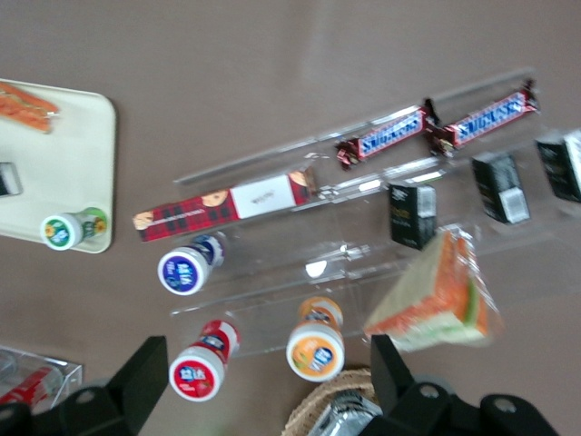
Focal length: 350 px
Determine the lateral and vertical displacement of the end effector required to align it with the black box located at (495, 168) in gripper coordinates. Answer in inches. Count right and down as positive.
8.5, -3.1
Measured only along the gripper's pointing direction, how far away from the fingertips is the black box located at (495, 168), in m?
0.218
